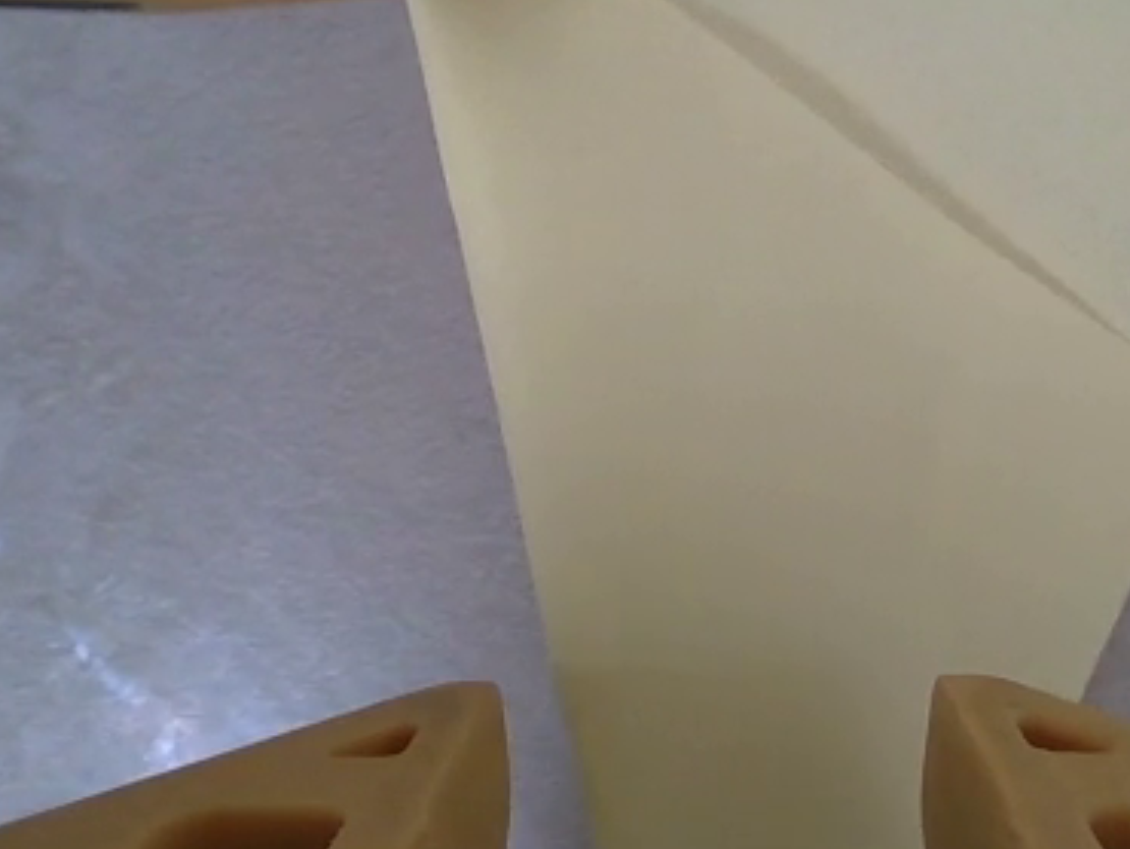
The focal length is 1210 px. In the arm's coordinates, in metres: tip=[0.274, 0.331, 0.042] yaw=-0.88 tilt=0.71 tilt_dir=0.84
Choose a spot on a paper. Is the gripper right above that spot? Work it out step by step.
Paper: pixel (829, 459)
Spot straight below the gripper: (754, 704)
Gap right in the picture ≈ 0.008 m
Gap up in the picture ≈ 0.025 m
Picture right, in the arm's axes = (cos(yaw), sin(yaw)) = (cos(-0.88), sin(-0.88)) = (0.637, -0.771)
Picture up, in the arm's axes = (-sin(yaw), cos(yaw)) = (0.771, 0.637)
Move = gap right * picture right + gap up * picture up = 0.008 * (0.637, -0.771) + 0.025 * (0.771, 0.637) = (0.024, 0.010) m
Goal = tip + move = (0.274, 0.331) + (0.024, 0.010) = (0.298, 0.341) m
Distance to move = sqrt(0.024^2 + 0.010^2) = 0.026 m
Lined up (within 0.02 m)? 0.026 >= 0.02, so no
